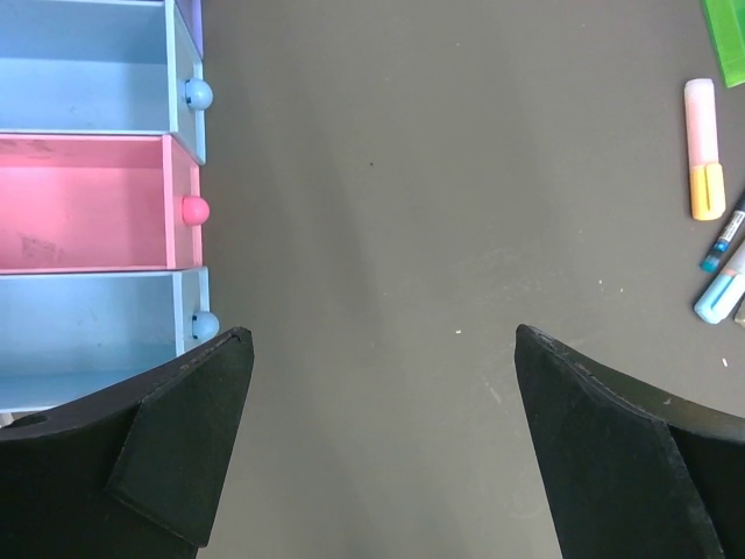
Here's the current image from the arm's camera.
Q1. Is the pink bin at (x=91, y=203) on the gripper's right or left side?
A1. The answer is left.

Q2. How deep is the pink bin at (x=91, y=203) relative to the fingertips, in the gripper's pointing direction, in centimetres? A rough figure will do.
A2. 16 centimetres more.

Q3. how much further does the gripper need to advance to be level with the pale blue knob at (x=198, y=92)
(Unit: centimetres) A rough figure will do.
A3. The pale blue knob at (x=198, y=92): 19 centimetres.

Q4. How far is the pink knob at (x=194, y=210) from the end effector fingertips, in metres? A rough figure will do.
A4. It's 0.18 metres.

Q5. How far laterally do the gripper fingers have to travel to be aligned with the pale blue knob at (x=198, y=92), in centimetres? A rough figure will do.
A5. Approximately 11 centimetres to the left.

